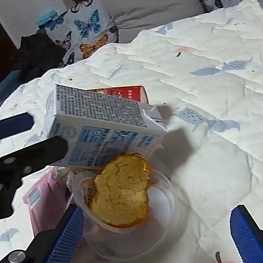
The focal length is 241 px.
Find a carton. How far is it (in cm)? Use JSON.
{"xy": [100, 134], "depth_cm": 19.6}
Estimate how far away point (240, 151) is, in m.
0.225
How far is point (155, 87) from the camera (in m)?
0.361
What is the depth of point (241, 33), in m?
0.359
